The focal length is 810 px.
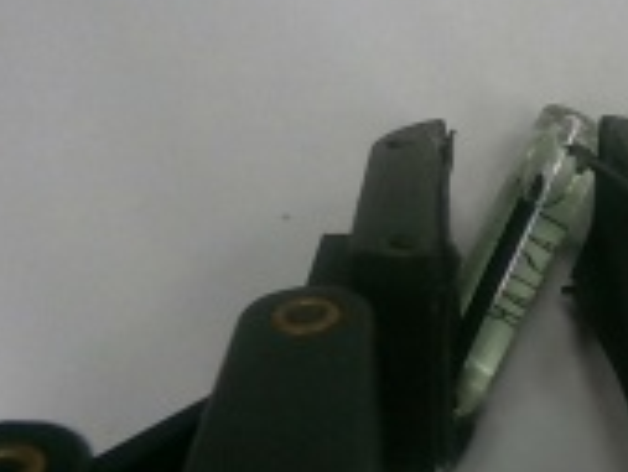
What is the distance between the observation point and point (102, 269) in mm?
128

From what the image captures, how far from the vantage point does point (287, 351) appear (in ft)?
0.229

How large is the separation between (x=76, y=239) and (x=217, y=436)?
0.076 metres

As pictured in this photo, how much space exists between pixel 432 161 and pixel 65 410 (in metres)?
0.068

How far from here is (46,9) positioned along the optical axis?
0.137 meters

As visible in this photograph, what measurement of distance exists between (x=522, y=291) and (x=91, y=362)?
65 millimetres

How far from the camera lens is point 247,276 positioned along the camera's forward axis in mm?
120

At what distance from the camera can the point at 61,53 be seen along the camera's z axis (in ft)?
0.444

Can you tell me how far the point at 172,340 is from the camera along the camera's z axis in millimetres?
123

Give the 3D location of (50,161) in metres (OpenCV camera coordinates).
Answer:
(-0.040, -0.012, 0.133)

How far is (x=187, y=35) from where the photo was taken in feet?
0.422

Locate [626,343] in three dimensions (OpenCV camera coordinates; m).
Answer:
(0.032, 0.011, 0.080)

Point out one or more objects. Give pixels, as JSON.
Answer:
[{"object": "small glass vial", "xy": [522, 265]}]

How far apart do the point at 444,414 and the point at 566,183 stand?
1.30 inches

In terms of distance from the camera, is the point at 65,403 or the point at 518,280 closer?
the point at 518,280

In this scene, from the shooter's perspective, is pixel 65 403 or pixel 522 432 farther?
pixel 65 403

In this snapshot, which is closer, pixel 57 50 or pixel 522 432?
pixel 522 432

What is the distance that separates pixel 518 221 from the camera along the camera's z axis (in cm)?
9.5
